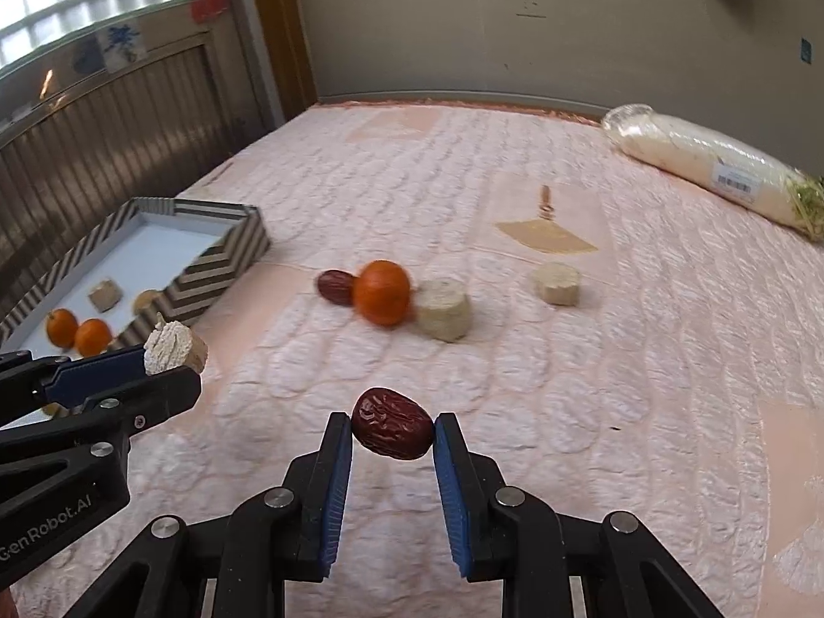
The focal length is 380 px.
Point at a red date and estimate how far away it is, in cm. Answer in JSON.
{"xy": [392, 431], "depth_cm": 11.5}
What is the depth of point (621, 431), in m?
0.145
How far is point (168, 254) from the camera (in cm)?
30.1
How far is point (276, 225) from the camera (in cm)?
30.2
